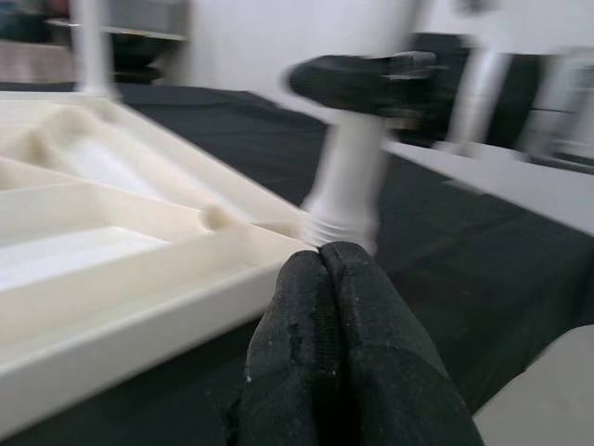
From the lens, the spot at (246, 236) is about 0.275 meters away.
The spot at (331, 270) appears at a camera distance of 0.081 meters.
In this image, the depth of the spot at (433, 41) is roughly 0.193 meters.
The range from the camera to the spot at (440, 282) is 0.336 meters.
